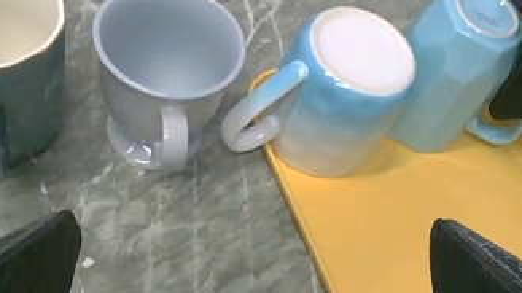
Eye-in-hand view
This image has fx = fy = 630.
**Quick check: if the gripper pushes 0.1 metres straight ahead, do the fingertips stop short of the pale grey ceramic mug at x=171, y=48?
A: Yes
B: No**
A

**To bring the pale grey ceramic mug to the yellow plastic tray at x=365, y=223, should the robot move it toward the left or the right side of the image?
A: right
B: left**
A

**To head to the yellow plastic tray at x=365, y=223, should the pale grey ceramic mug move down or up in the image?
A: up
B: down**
B

